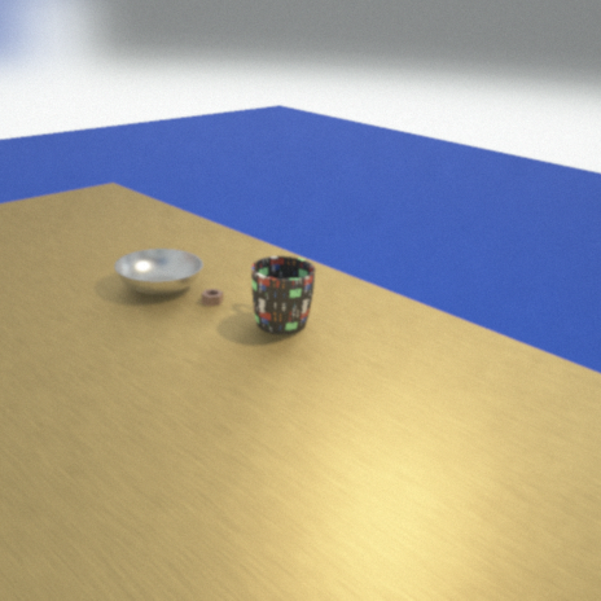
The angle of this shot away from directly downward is 65°.
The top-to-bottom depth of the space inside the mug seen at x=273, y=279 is 9 cm.
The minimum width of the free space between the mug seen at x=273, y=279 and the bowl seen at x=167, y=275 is 10 cm.
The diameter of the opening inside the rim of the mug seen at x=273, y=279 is 9 cm.
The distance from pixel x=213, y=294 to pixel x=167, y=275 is 12 cm.
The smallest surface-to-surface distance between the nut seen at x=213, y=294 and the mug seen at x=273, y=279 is 6 cm.
